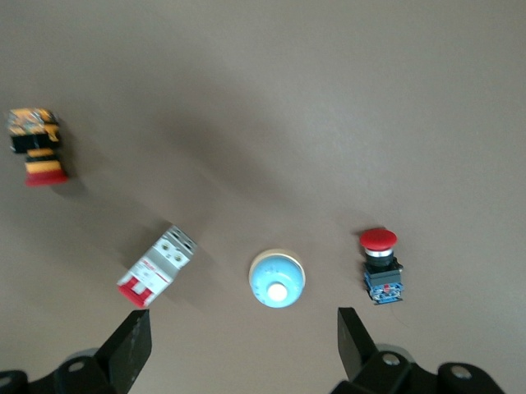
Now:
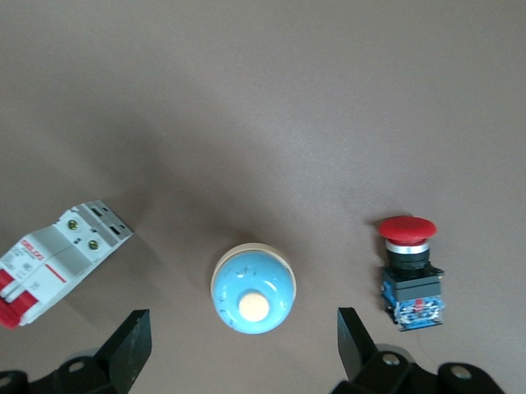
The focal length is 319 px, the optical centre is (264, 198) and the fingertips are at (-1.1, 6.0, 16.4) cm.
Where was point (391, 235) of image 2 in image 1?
[367, 245]
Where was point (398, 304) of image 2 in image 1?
[372, 288]
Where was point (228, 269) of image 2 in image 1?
[259, 268]
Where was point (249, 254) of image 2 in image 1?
[273, 258]
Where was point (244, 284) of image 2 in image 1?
[270, 278]
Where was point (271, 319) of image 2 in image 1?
[289, 298]
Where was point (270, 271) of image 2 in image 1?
[287, 269]
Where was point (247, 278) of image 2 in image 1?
[272, 274]
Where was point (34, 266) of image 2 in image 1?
[149, 274]
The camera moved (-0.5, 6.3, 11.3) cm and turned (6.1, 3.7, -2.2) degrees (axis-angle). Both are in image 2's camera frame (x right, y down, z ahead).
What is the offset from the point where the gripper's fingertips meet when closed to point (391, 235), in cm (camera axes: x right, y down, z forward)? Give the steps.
Same point in image 1: (367, 245)
Lens distortion: small
Corrected for the turn = (367, 245) rotated by (-6.1, -3.7, 2.2) degrees = (344, 283)
Disparity in y = 283 - 235 = 48 px
Pixels from centre = 283 - 198 = 85 px
Depth = (focal length * move down - pixels from centre * move ahead) / disparity = (319 * 6.3 - 85 * 11.3) / 48 = (2009.7 - 960.5) / 48 = 1049.2 / 48 = 21.9 cm
Right of the camera = (x - centre x) * depth / focal length = (391 - 264) * 21.9 / 319 = 8.7 cm
Down from the camera = (y - centre y) * depth / focal length = (235 - 198) * 21.9 / 319 = 2.5 cm
Offset = (right, down, depth) - fingertips = (8.7, 2.5, 21.9) - (-1.1, 6.0, 16.4) = (9.8, -3.5, 5.5) cm
Between the fingers? no
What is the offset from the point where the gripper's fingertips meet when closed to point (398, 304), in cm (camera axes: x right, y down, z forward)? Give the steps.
Same point in image 1: (372, 288)
Lens distortion: small
Corrected for the turn = (372, 288) rotated by (-6.1, -3.7, 2.2) degrees = (349, 328)
Disparity in x = 349 - 398 = -49 px
Pixels from centre = 349 - 264 = 85 px
Depth = (focal length * move right - pixels from centre * move ahead) / disparity = (319 * (-0.5) - 85 * 11.3) / (-49) = (-159.5 - 960.5) / (-49) = -1120 / (-49) = 22.9 cm
Right of the camera = (x - centre x) * depth / focal length = (398 - 264) * 22.9 / 319 = 9.6 cm
Down from the camera = (y - centre y) * depth / focal length = (304 - 198) * 22.9 / 319 = 7.6 cm
Offset = (right, down, depth) - fingertips = (9.6, 7.6, 22.9) - (-1.1, 6.0, 16.4) = (10.7, 1.6, 6.5) cm
Between the fingers? no
